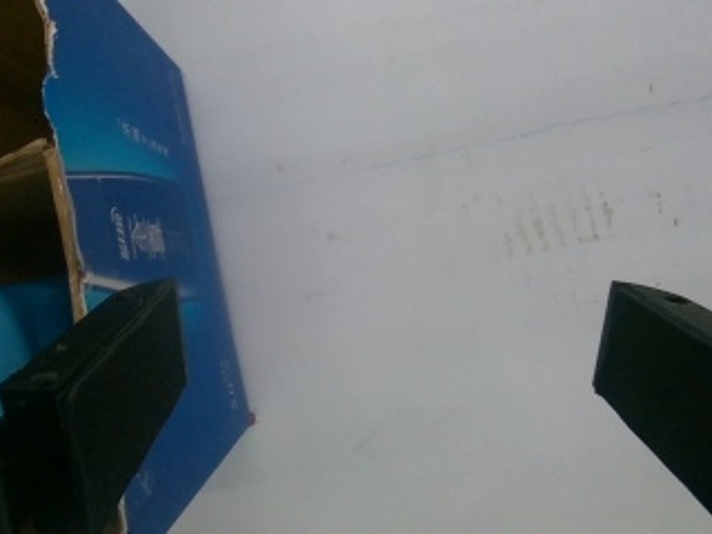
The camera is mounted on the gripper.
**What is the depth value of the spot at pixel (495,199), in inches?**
Seen from the camera, the spot at pixel (495,199) lies at a depth of 12 inches.

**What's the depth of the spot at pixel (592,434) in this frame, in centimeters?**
The distance between the lens and the spot at pixel (592,434) is 32 centimeters.

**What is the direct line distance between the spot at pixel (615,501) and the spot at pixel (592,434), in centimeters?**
The estimated distance from the spot at pixel (592,434) to the spot at pixel (615,501) is 5 centimeters.

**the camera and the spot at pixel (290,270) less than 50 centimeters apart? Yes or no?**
Yes

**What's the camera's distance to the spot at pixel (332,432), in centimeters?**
The spot at pixel (332,432) has a depth from the camera of 32 centimeters.

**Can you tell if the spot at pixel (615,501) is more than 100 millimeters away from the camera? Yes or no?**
Yes

